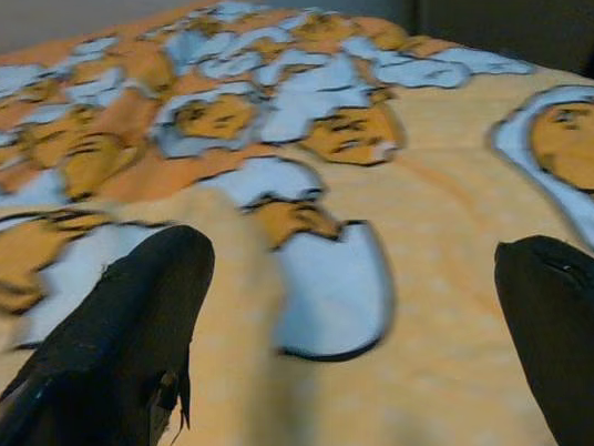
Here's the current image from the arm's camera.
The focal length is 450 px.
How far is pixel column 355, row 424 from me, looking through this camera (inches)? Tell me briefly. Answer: Close to 10.1 inches.
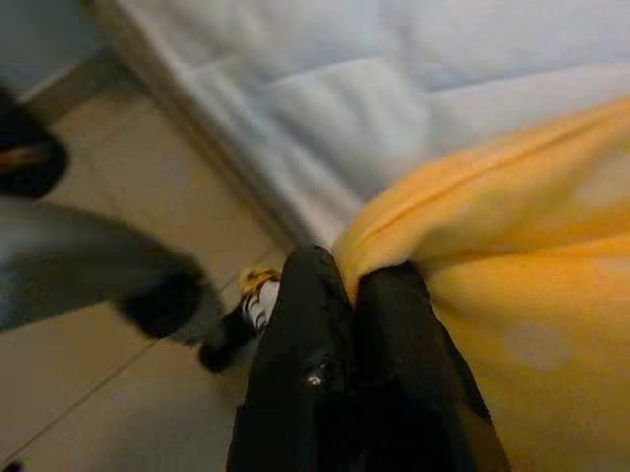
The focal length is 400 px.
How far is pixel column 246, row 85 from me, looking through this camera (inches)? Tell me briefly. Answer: Close to 10.8 inches.
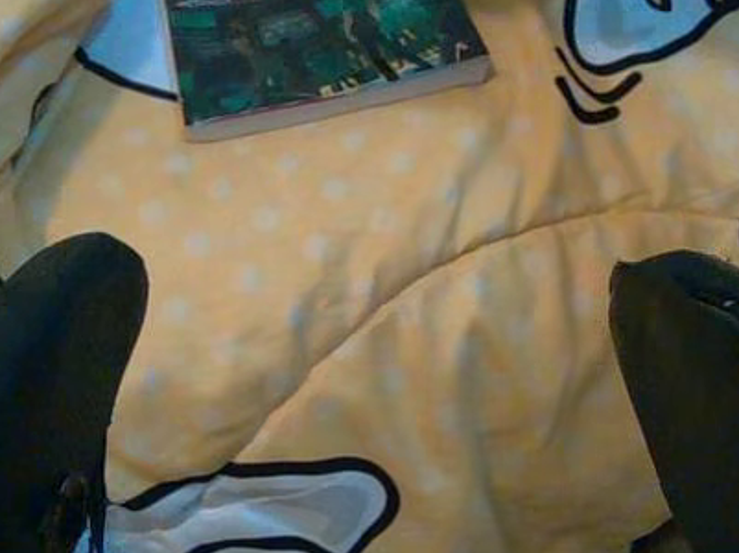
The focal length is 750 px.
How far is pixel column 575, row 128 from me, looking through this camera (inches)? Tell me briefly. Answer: Close to 13.4 inches.
